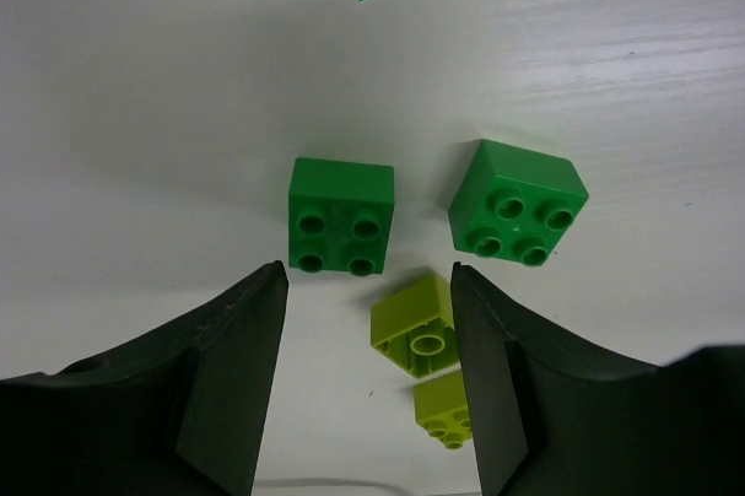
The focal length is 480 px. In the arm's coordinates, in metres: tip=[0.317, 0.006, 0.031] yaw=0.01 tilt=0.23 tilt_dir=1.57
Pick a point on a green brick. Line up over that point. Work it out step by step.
Green brick: pixel (344, 215)
Spot straight below the gripper: (367, 261)
Offset right in the picture ≈ -0.006 m
Offset up in the picture ≈ 0.018 m
Picture right, in the arm's axes = (cos(yaw), sin(yaw)) = (cos(0.01), sin(0.01)) = (1.000, 0.010)
Picture up, in the arm's axes = (-sin(yaw), cos(yaw)) = (-0.010, 1.000)
Move = offset right * picture right + offset up * picture up = -0.006 * (1.000, 0.010) + 0.018 * (-0.010, 1.000) = (-0.006, 0.018) m
New position = tip + move = (0.317, 0.006) + (-0.006, 0.018) = (0.311, 0.024) m
Length of the move = sqrt((-0.006)^2 + 0.018^2) = 0.019 m
Lined up before moving (within 0.02 m)? 0.019 < 0.02, so yes
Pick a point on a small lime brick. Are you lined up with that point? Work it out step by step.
Small lime brick: pixel (442, 411)
Spot straight below the gripper: (367, 261)
Offset right in the picture ≈ 0.031 m
Offset up in the picture ≈ -0.105 m
Picture right, in the arm's axes = (cos(yaw), sin(yaw)) = (cos(0.01), sin(0.01)) = (1.000, 0.010)
Picture up, in the arm's axes = (-sin(yaw), cos(yaw)) = (-0.010, 1.000)
Move = offset right * picture right + offset up * picture up = 0.031 * (1.000, 0.010) + (-0.105) * (-0.010, 1.000) = (0.032, -0.105) m
New position = tip + move = (0.317, 0.006) + (0.032, -0.105) = (0.349, -0.099) m
Length of the move = sqrt(0.032^2 + (-0.105)^2) = 0.110 m
Lined up (within 0.02 m)? 0.110 >= 0.02, so no
